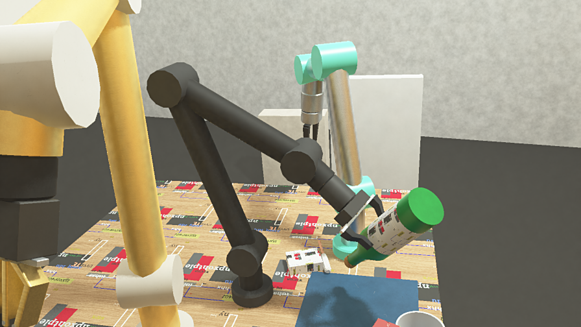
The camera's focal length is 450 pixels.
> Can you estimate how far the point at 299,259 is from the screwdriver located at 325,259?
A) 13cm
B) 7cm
B
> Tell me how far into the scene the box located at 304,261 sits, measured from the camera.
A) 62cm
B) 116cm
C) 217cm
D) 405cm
B
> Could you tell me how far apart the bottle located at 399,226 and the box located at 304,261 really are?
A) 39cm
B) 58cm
A
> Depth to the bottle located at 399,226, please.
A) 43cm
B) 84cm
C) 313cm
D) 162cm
B
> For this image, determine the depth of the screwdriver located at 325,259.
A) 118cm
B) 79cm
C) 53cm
A
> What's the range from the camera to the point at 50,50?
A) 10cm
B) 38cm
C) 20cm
B
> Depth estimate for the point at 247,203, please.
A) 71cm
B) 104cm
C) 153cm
C
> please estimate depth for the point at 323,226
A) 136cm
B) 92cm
A
